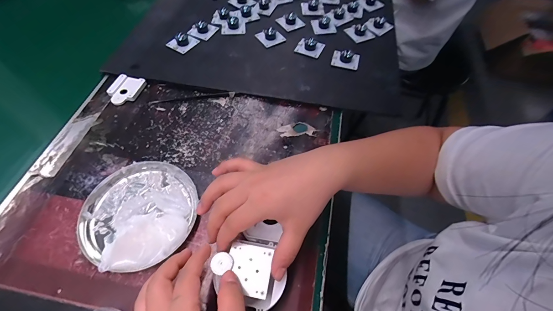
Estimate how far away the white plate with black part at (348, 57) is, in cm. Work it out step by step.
Edge pixels: (332, 56), (359, 62)
Actual span: about 4.7 cm
Span in the image = sqrt((359 - 332)^2 + (62 - 56)^2) = 28 px
Focal length: about 270 px
Distance from the camera = focal length * actual span / span in the image = 270 * 4.7 / 28 = 45.3 cm
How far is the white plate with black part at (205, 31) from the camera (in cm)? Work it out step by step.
Edge pixels: (186, 33), (219, 27)
Actual span: about 6.1 cm
Span in the image = sqrt((219 - 186)^2 + (33 - 27)^2) = 34 px
Distance from the camera = focal length * actual span / span in the image = 270 * 6.1 / 34 = 48.4 cm
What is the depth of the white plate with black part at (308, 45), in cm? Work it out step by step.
Edge pixels: (298, 43), (322, 50)
Actual span: about 4.5 cm
Span in the image = sqrt((322 - 298)^2 + (50 - 43)^2) = 25 px
Distance from the camera = focal length * actual span / span in the image = 270 * 4.5 / 25 = 48.6 cm
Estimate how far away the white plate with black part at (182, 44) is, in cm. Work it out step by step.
Edge pixels: (165, 45), (200, 41)
Actual span: about 6.1 cm
Span in the image = sqrt((200 - 165)^2 + (45 - 41)^2) = 35 px
Distance from the camera = focal length * actual span / span in the image = 270 * 6.1 / 35 = 47.1 cm
